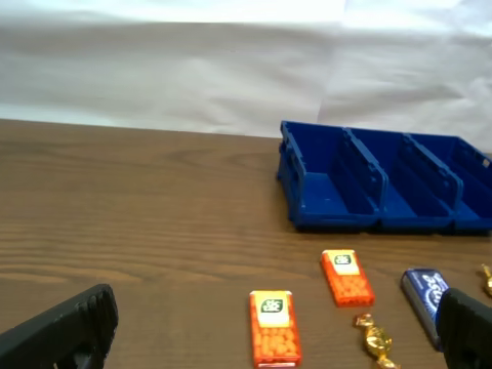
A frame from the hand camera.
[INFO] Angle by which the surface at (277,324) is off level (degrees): 2
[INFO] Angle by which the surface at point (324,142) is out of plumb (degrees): 3
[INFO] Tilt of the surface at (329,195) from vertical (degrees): 88
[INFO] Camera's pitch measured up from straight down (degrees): 59
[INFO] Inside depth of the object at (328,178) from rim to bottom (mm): 80
